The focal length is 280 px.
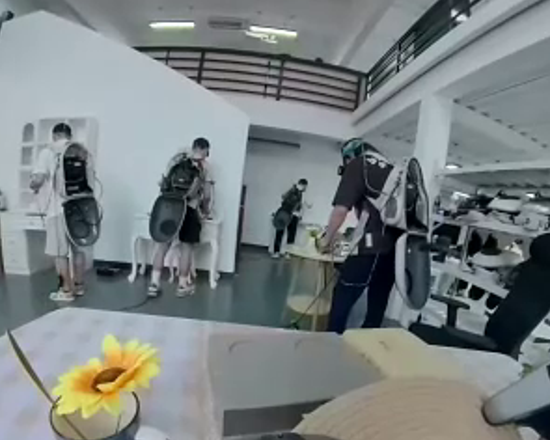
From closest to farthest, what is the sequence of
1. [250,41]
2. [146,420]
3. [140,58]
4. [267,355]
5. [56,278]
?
[146,420]
[267,355]
[56,278]
[140,58]
[250,41]

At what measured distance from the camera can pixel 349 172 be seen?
1577 mm

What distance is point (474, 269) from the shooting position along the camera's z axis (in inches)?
75.16

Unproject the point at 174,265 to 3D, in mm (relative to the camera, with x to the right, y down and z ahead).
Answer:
(-1169, 496, 3136)

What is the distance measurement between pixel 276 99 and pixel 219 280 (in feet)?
10.748

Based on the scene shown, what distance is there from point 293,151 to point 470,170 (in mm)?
3954

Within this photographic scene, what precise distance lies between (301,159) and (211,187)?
284.7 cm

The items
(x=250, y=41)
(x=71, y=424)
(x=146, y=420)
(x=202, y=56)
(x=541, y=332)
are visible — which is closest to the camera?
(x=71, y=424)

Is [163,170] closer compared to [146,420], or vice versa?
[146,420]

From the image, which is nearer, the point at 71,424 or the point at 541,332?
the point at 71,424

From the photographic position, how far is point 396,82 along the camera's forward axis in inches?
127.70

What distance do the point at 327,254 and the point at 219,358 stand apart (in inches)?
57.06

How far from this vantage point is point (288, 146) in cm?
571.7

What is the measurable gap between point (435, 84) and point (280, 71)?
2.987 m

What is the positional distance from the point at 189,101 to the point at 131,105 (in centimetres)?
70.8

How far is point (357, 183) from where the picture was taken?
153.7 cm

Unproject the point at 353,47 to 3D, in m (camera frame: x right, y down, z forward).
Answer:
(1.736, -4.060, 6.243)

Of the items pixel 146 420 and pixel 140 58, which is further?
pixel 140 58

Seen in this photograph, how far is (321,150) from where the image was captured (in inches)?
227.22

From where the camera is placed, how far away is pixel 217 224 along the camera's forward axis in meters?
3.130

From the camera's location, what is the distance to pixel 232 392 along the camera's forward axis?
11.28 inches

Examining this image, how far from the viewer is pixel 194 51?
4.788 metres

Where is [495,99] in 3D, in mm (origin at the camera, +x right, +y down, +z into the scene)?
(2360, -1465, 2658)
